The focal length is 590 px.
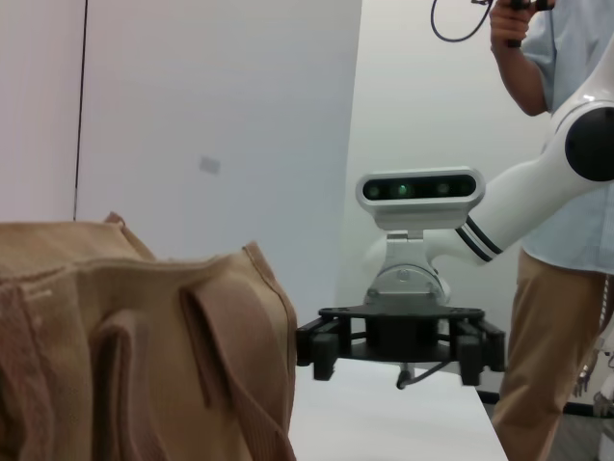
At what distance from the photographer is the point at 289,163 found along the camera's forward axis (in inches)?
31.60

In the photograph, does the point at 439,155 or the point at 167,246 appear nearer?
the point at 167,246

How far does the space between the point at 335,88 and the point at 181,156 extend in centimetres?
23.5

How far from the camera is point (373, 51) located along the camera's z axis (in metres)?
1.910

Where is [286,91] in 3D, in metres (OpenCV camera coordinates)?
(-0.027, -0.188, 0.794)

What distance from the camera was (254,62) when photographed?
2.619 ft

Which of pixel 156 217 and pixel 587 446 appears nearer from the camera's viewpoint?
pixel 156 217

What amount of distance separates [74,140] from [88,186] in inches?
2.75

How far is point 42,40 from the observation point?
2.555ft

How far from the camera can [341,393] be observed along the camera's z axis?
695mm

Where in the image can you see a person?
(562,211)

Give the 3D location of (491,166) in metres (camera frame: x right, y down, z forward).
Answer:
(0.592, -0.207, 1.907)

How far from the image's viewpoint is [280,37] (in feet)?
2.595

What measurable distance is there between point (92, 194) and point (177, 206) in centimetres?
13.0

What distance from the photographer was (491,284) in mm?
1936

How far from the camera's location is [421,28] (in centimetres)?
189.6

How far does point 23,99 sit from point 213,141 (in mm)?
243
